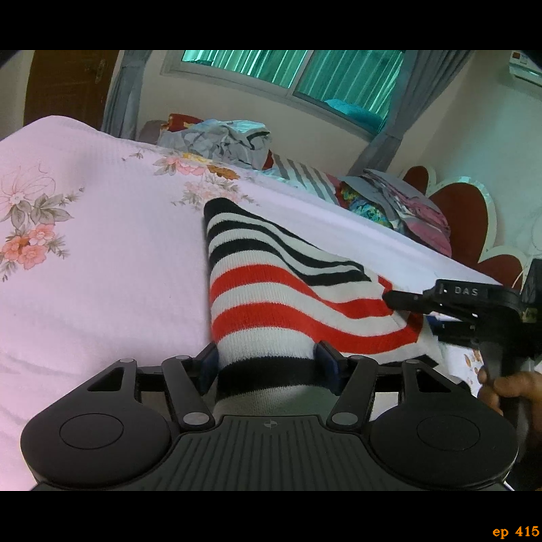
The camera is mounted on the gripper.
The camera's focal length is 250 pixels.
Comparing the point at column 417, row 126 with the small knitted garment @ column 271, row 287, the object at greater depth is the point at column 417, row 126.
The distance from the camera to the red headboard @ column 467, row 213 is 1207 mm.
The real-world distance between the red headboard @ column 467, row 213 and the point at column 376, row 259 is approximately 1427 mm.
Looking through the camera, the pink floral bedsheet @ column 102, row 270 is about 165 mm away.
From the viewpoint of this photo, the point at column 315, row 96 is 1470 mm away.
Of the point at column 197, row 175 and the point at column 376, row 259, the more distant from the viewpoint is the point at column 376, row 259.
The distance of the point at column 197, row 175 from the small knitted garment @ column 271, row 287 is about 245 mm.
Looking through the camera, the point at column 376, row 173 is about 1268 mm away.
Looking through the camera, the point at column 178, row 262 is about 208 mm away.
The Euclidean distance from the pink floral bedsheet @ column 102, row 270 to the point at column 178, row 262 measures 67 mm.
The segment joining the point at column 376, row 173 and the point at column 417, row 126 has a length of 874 mm.
